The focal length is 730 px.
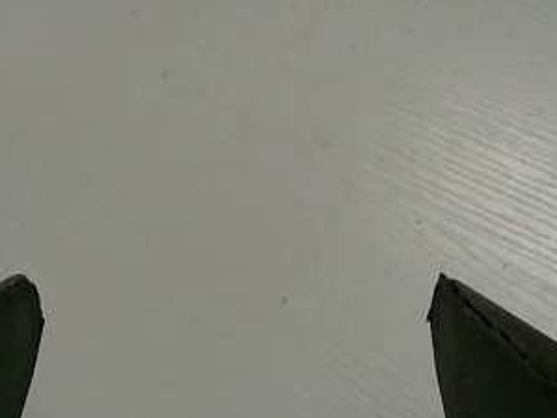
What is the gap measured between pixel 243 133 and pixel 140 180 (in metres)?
0.062

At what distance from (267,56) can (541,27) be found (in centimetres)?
13.4

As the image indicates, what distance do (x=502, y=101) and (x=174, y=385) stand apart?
203 mm

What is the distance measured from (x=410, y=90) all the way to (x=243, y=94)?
88 millimetres

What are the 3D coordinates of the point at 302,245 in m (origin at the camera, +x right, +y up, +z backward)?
(0.011, -0.017, -0.347)

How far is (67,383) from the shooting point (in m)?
0.374

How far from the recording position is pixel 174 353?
1.171 feet

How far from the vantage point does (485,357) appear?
0.115 m

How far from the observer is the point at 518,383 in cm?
9.9

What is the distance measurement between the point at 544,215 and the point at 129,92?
0.229 metres

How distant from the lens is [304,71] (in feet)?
1.217

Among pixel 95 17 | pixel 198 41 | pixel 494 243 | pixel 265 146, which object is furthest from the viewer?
pixel 95 17

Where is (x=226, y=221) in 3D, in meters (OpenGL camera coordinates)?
(-0.026, -0.006, -0.365)

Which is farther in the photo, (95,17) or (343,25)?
(95,17)

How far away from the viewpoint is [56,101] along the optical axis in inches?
16.72

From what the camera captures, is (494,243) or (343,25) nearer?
(494,243)

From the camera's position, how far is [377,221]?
337 millimetres

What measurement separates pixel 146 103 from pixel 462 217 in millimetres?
183

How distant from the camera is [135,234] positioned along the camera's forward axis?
38.2 centimetres

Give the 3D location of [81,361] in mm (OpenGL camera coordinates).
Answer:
(-102, -79, -375)

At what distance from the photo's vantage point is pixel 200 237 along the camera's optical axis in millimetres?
368

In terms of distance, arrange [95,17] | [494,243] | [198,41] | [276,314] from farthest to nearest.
1. [95,17]
2. [198,41]
3. [276,314]
4. [494,243]

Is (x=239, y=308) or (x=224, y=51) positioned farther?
(x=224, y=51)
